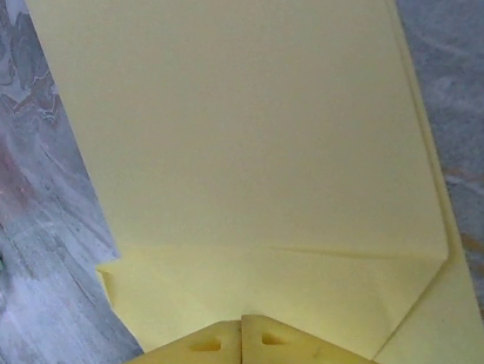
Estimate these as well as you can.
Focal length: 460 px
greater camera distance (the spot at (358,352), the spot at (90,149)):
The spot at (90,149).
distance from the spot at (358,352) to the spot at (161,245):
6 centimeters.
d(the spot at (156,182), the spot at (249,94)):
4 centimeters.
